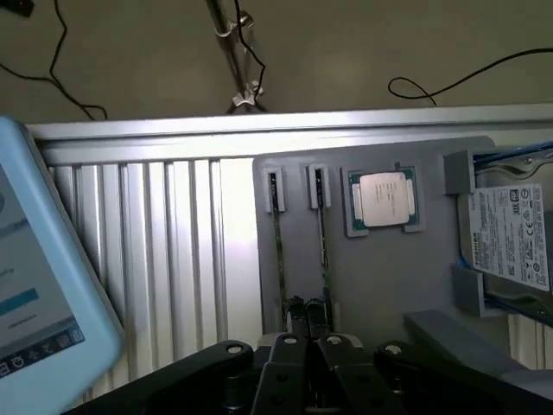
(1) How far into the scene is the spot at (530, 33), counting from the camera (millimetres)? Format: JSON
Solution: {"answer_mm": 1143}
(2) I want to know how far the spot at (285, 62) is from the spot at (138, 298). (in millimetres) Format: JSON
Solution: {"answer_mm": 1023}
(3) Tell me how far into the scene the spot at (528, 202) sits, measured from the camera. (in millimetres) Format: JSON
Solution: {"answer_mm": 200}
(4) What is the Euclidean distance between the spot at (547, 245) and the spot at (530, 33) (millimetres)? Format: JSON
Solution: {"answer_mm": 1345}
(5) So is the spot at (355, 26) further from the camera than 600 mm, would you say? Format: JSON
Solution: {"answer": true}
(6) how far away is the spot at (285, 62) from the camera in this shot
(in millimetres) Format: JSON
Solution: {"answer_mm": 1128}
